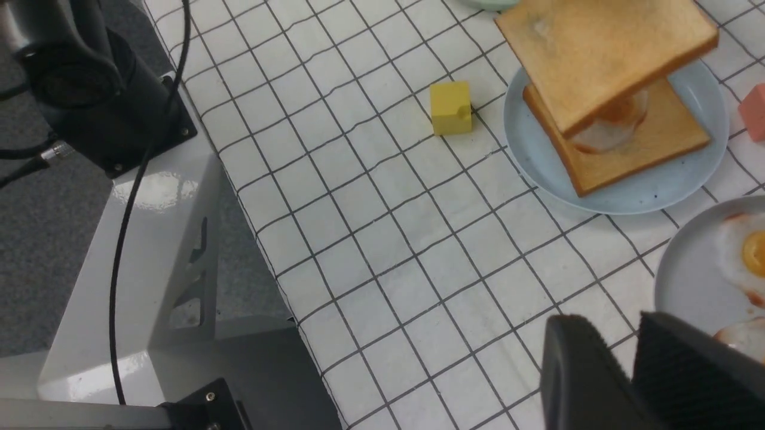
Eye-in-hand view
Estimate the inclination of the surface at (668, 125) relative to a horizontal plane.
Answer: 1°
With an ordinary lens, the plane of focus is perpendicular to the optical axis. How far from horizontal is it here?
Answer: 23°
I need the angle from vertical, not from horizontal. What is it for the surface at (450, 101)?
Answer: 89°
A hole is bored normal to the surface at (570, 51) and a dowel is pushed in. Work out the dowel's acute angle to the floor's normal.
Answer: 16°
